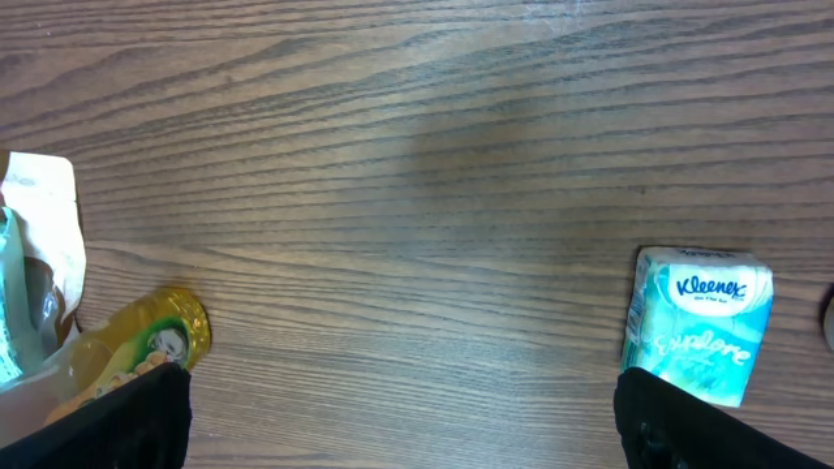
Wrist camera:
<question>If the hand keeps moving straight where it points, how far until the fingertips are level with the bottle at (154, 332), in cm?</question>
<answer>13.1 cm</answer>
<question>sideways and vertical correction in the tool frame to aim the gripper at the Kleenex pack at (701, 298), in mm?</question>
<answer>right by 128 mm and down by 34 mm</answer>
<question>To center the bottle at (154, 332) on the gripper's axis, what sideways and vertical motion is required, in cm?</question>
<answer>left by 15.6 cm and down by 8.8 cm</answer>
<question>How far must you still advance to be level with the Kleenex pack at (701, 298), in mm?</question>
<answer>87 mm</answer>
